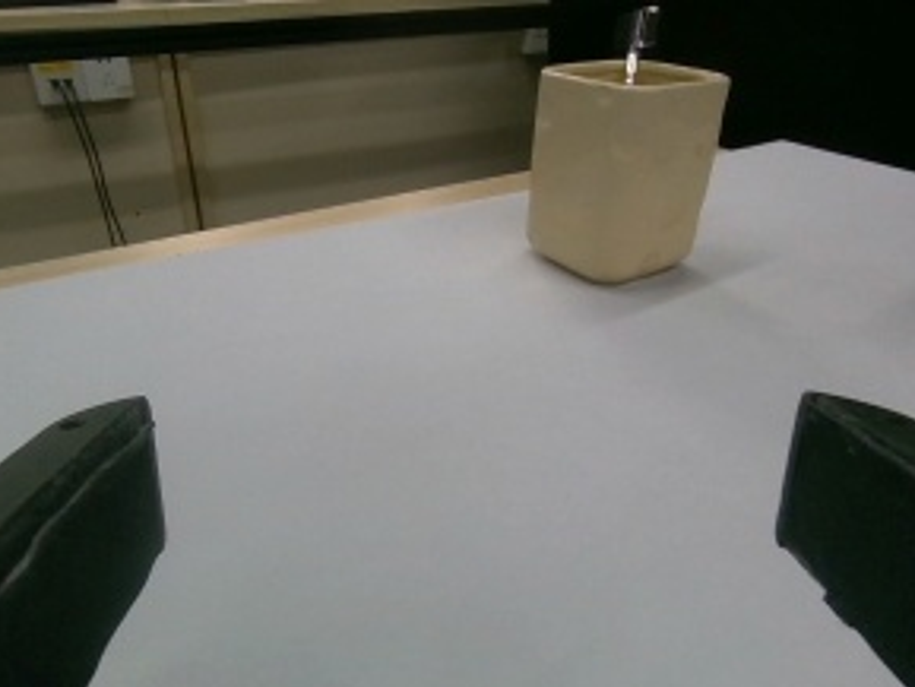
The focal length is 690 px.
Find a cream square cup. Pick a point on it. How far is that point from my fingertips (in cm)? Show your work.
Where the fingertips would meet: pixel (461, 426), depth ≈ 11.4 cm
Cream square cup: pixel (622, 137), depth ≈ 34.7 cm
Ahead = object depth - fingertip depth = 34.7 - 11.4 = 23.3 cm
Right of the fingertips ≈ 10.1 cm
Down from the fingertips ≈ -13.1 cm
Total distance = √(ahead² + right² + down²) = √(23.3² + 10.1² + (-13.1)²) = 28.6 cm
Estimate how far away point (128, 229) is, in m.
1.46
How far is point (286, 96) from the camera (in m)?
1.52
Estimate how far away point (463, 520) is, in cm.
23.9
